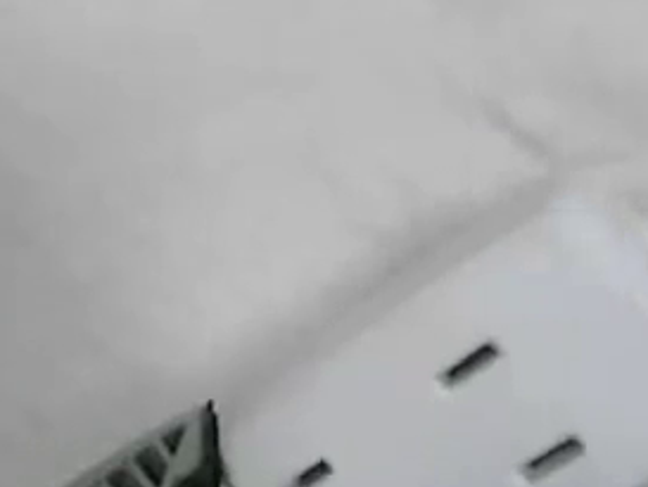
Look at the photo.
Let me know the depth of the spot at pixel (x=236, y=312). 0.124m, roughly.
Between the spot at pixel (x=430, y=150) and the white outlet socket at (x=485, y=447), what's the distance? Close to 0.031m.
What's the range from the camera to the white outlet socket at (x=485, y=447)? Estimated at 0.103m.
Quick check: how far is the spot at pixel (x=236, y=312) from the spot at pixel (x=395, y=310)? About 0.026m.
